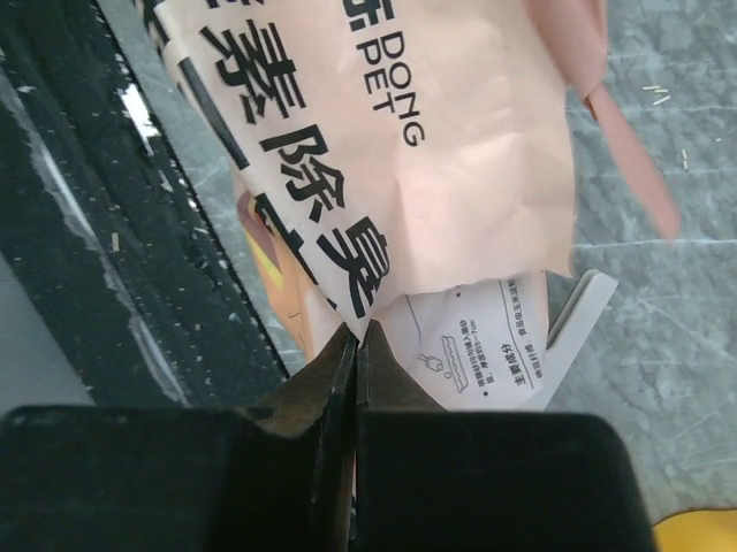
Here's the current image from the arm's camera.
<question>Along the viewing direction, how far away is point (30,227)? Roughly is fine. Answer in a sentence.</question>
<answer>The distance from the camera to point (30,227) is 26 cm.</answer>
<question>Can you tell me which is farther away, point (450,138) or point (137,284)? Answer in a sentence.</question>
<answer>Of the pair point (450,138) and point (137,284), the one farther out is point (137,284).</answer>
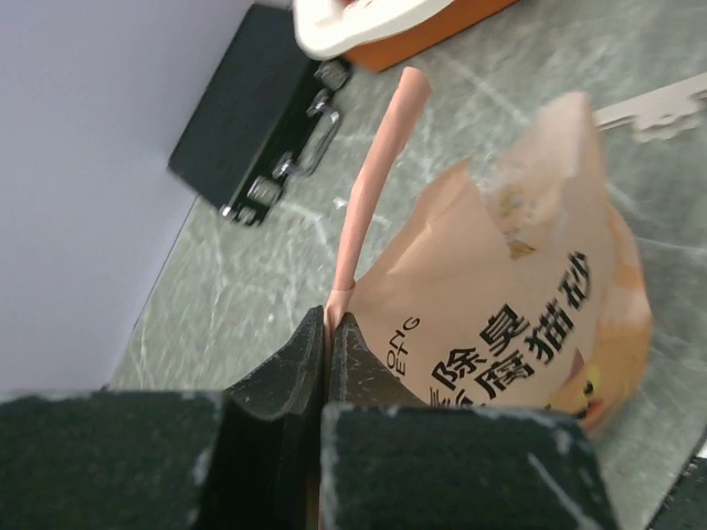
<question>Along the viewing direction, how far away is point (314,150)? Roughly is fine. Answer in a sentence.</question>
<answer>The distance from the camera to point (314,150) is 60 cm.</answer>
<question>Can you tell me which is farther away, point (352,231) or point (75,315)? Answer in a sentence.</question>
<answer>Of the pair point (352,231) and point (75,315), the one farther out is point (75,315).</answer>
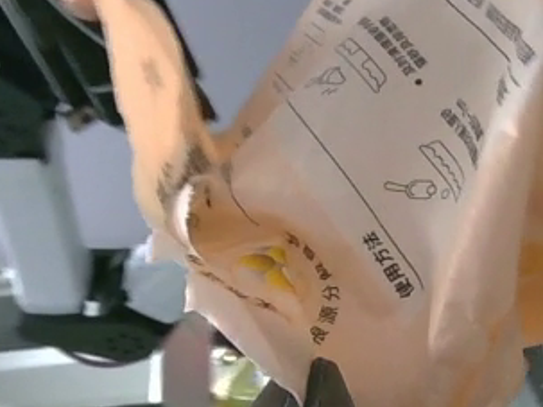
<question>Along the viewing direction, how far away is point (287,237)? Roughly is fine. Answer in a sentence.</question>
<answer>The distance from the camera to point (287,237) is 16 cm.</answer>
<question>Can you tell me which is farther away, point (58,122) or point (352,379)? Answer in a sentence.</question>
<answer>Of the pair point (58,122) and point (352,379), the one farther out is point (58,122).</answer>
